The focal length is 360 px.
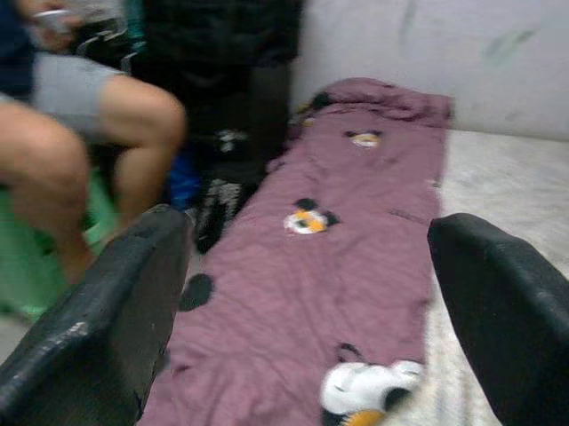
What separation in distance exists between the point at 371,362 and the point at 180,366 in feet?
0.882

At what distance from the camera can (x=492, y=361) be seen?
7.4 centimetres

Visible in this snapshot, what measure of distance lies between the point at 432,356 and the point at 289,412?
0.836ft

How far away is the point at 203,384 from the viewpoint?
16.45 inches

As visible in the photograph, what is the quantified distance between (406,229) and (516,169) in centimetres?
52.0

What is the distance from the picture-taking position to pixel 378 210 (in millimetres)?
831

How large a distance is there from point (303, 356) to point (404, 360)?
0.141 m

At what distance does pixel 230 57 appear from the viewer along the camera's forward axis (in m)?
1.023

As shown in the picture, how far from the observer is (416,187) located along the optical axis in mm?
901

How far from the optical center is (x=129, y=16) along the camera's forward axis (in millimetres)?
1265

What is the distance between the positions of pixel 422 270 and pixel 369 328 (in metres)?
0.183

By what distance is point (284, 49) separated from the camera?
1.059 metres

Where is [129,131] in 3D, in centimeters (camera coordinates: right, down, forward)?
(-37.3, -19.0, 87.8)

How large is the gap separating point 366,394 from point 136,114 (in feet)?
2.496

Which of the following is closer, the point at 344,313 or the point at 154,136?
the point at 344,313

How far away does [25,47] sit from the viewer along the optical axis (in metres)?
0.833

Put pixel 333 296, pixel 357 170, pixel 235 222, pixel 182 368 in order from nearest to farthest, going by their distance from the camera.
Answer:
pixel 182 368, pixel 333 296, pixel 235 222, pixel 357 170

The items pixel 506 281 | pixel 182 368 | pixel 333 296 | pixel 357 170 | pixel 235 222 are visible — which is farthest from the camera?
pixel 357 170

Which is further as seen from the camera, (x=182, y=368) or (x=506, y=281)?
(x=182, y=368)

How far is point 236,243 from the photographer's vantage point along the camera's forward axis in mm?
747

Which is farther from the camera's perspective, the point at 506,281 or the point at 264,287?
the point at 264,287

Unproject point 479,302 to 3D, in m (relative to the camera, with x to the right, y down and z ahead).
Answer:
(0.042, 0.020, 0.078)

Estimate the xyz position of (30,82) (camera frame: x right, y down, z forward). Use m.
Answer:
(-0.583, -0.294, 0.841)
